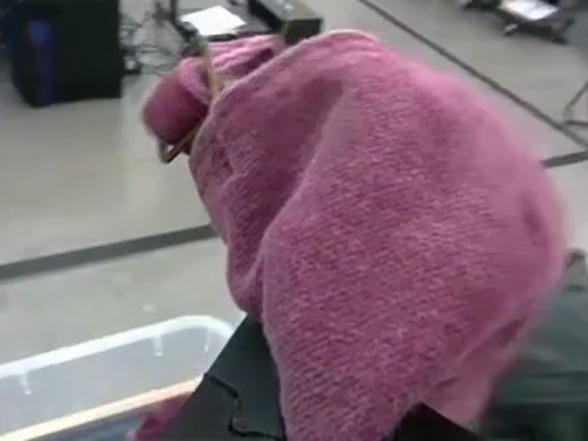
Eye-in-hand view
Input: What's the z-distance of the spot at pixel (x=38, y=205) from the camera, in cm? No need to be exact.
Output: 188 cm
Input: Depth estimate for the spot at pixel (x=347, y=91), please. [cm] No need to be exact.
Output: 9 cm
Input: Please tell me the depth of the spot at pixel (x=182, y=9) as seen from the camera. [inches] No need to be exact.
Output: 130 in
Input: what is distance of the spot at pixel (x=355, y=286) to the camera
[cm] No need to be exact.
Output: 8 cm
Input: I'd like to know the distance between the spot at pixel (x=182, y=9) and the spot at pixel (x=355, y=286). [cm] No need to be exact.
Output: 354 cm
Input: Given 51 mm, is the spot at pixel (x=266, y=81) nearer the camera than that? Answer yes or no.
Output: no
